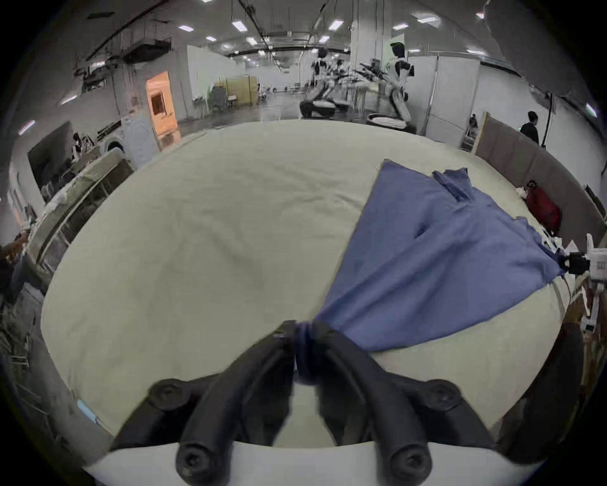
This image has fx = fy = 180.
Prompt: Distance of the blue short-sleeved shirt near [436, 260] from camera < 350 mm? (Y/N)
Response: Y.

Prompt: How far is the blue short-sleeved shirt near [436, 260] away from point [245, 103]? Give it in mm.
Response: roughly 8043 mm

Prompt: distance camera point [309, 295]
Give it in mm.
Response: I'd estimate 174 mm.

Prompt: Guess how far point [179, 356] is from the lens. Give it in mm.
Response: Close to 123 mm.

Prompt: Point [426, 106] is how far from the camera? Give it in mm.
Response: The camera is 2119 mm from point [426, 106].

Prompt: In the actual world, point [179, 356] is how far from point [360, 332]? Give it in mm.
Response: About 170 mm apart.

